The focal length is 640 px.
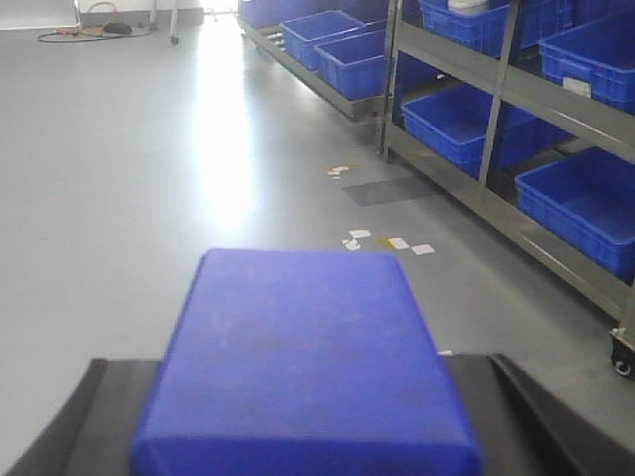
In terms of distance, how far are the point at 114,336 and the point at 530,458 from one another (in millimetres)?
1655

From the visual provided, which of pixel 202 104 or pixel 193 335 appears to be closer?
pixel 193 335

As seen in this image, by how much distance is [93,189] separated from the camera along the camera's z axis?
233.0cm

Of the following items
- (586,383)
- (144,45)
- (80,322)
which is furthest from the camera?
(144,45)

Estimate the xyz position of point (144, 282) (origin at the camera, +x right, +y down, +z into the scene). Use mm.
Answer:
(-502, 129, 1838)

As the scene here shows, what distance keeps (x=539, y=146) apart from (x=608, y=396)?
971mm

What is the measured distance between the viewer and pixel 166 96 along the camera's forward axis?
3.239m

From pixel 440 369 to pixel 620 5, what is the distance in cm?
237.4

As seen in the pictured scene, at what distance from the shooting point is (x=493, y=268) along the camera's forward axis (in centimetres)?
194.1

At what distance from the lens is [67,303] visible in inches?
68.72

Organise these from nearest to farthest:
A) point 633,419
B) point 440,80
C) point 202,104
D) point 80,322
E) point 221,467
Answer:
point 221,467 < point 633,419 < point 80,322 < point 440,80 < point 202,104

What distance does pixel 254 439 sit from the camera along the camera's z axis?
7.3 cm

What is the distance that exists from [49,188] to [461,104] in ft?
5.139

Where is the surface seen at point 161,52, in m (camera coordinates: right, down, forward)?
(-0.967, -1.150, 3.909)

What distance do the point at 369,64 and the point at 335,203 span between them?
0.645m

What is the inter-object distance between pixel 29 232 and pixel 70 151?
0.644 metres

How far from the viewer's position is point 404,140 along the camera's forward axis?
243.0cm

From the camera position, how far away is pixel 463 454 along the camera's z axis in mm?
73

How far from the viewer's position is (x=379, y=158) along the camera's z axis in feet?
8.600

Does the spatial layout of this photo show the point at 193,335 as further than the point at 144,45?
No

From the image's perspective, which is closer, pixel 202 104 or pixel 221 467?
pixel 221 467

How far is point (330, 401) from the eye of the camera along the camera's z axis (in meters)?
0.079

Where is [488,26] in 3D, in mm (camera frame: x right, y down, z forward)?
(520, -647, 1966)
